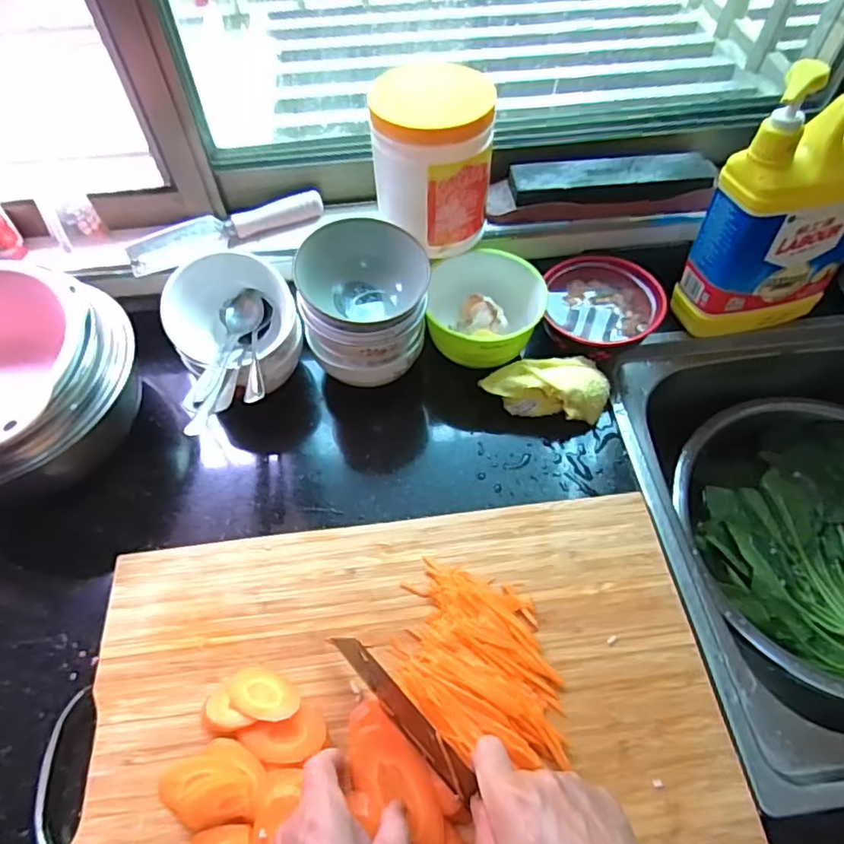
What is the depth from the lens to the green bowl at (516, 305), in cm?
57.7
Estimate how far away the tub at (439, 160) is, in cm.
52.1
